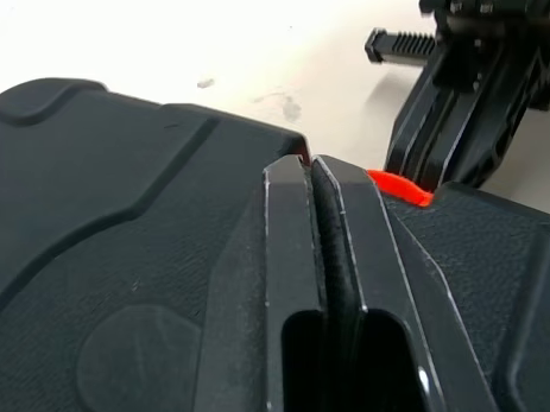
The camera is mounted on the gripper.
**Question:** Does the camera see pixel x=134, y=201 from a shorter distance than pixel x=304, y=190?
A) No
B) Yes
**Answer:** A

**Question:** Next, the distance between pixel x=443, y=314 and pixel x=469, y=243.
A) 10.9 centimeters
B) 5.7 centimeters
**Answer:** B

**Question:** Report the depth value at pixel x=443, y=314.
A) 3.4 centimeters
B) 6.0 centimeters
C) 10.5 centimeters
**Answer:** B

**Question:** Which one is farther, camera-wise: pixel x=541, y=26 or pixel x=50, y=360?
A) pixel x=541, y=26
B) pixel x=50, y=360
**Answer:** A

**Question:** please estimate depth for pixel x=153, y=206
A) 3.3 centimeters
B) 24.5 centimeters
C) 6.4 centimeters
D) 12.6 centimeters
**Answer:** D

